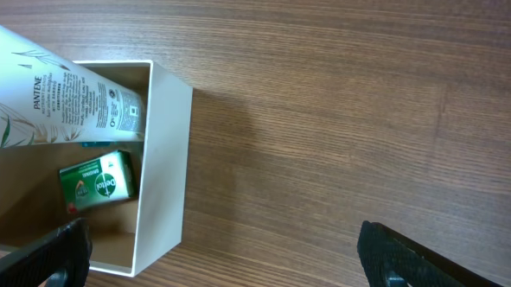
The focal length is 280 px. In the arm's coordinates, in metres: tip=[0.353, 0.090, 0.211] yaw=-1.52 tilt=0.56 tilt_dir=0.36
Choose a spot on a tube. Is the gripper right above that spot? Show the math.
Tube: pixel (35, 100)
Going straight down, the gripper lands at: (270, 182)
Gap right in the picture ~ -0.138 m
Gap up in the picture ~ 0.061 m
Picture right, in the arm's axes = (cos(yaw), sin(yaw)) = (cos(-1.52), sin(-1.52)) = (0.051, -0.999)
Picture up, in the arm's axes = (-sin(yaw), cos(yaw)) = (0.999, 0.051)
Move = gap right * picture right + gap up * picture up = -0.138 * (0.051, -0.999) + 0.061 * (0.999, 0.051) = (0.054, 0.141) m
Target = tip + move = (0.353, 0.090) + (0.054, 0.141) = (0.407, 0.231) m
Length of the move = sqrt(0.054**2 + 0.141**2) = 0.151 m
Lined up (within 0.02 m)? 0.151 >= 0.02, so no
